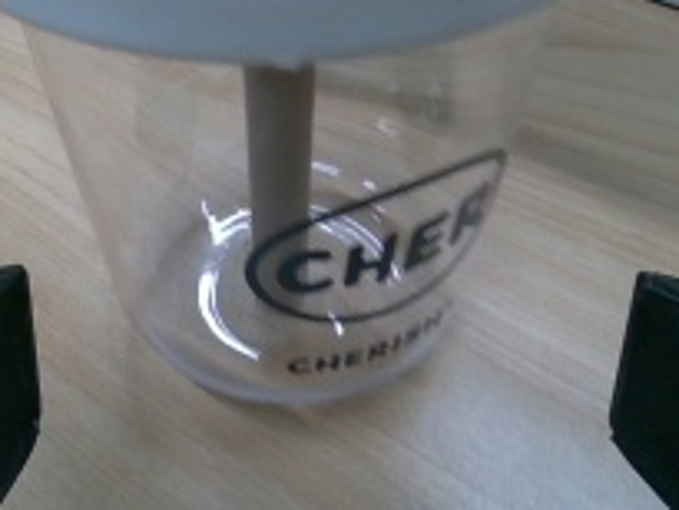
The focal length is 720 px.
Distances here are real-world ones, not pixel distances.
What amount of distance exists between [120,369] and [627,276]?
110 millimetres

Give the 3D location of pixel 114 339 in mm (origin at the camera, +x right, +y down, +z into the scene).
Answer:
(-47, 18, 145)

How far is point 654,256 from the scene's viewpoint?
166mm

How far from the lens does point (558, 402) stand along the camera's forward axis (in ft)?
0.46

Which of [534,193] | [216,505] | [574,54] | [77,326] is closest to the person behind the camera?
[216,505]

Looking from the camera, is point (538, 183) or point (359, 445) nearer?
point (359, 445)

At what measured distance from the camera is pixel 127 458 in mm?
129

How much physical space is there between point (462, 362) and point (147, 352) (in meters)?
0.06

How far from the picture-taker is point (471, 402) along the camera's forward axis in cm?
14.0

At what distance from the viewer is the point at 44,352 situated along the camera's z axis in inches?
5.63

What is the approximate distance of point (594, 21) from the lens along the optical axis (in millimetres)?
223

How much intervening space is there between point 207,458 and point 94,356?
0.03m

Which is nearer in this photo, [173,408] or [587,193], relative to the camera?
[173,408]

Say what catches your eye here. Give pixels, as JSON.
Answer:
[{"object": "jar", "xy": [313, 216]}]

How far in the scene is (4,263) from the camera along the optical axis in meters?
0.16

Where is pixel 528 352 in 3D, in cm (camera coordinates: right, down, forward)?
(3.7, 2.0, 14.8)

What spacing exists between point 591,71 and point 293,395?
0.13 meters

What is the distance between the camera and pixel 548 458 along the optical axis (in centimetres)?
13.4
